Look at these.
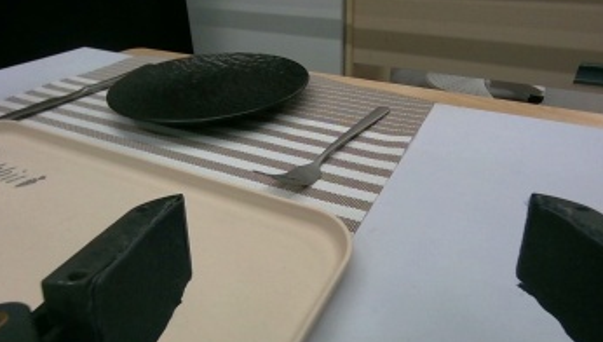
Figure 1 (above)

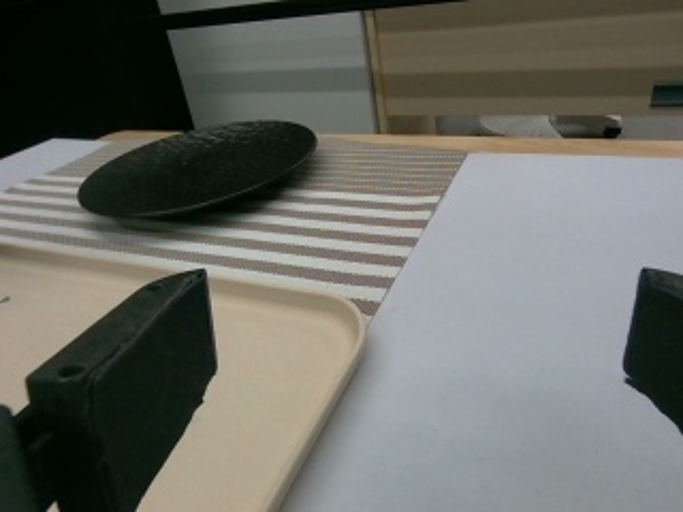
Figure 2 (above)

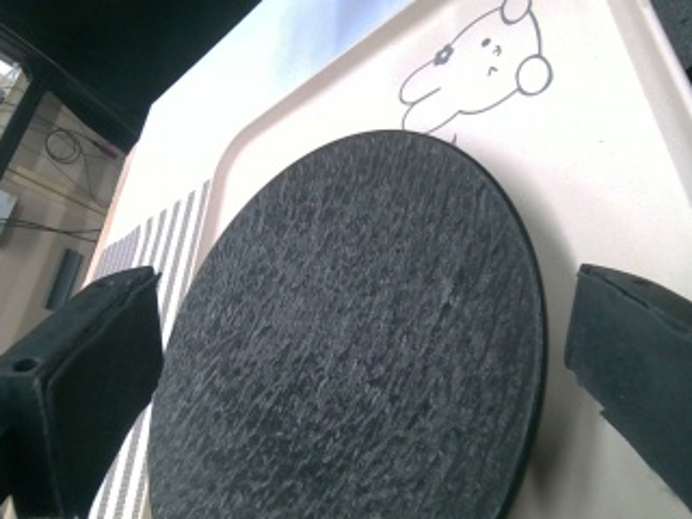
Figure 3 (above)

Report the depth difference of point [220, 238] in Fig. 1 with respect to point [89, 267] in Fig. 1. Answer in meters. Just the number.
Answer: 0.165
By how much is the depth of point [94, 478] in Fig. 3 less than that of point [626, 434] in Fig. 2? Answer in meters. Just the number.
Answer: 0.093
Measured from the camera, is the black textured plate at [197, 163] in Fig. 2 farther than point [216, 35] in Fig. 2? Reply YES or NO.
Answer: NO
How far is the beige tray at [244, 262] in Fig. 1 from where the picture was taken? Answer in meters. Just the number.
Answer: 0.212
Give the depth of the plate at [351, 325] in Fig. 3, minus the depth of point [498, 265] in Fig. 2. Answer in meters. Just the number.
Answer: -0.068
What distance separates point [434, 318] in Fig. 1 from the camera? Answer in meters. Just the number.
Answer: 0.176
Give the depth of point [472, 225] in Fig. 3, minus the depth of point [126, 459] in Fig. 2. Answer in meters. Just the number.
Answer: 0.099
